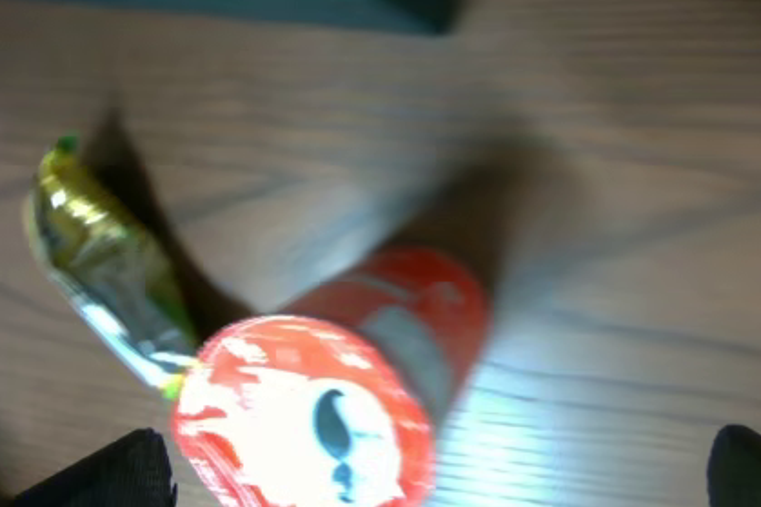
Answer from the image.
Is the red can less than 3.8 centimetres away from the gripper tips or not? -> No
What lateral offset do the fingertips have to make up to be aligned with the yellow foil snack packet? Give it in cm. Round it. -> Left 14 centimetres
